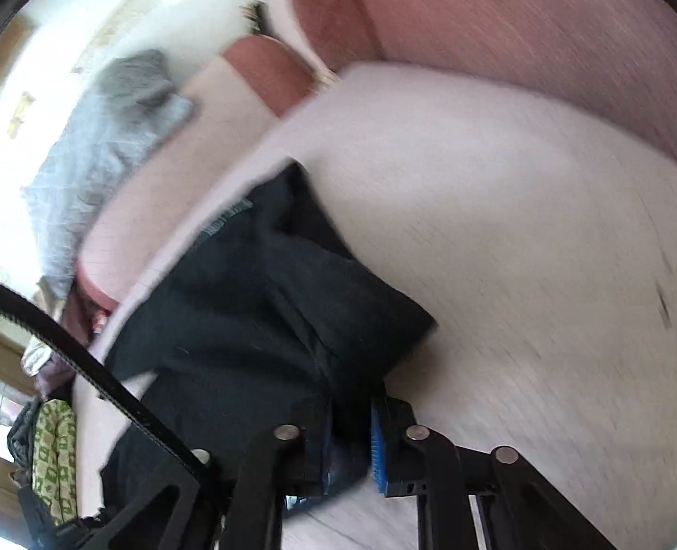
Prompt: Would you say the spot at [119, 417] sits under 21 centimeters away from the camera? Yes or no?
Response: No.

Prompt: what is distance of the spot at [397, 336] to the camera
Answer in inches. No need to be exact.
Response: 5 inches.

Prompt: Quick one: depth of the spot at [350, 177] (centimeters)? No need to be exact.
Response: 28 centimeters.

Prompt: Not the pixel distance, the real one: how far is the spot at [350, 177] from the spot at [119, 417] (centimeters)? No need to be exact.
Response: 50 centimeters.

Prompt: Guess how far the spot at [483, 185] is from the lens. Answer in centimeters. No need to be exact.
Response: 19 centimeters.

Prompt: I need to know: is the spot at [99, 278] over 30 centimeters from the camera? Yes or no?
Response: Yes.

